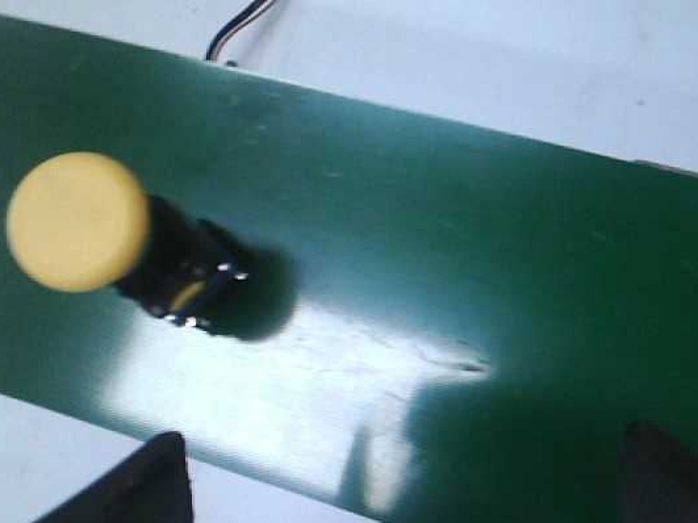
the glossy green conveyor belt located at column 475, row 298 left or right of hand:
right
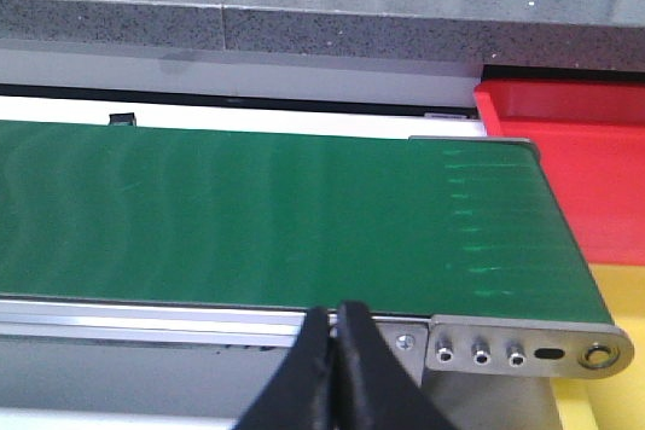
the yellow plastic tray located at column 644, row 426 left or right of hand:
right
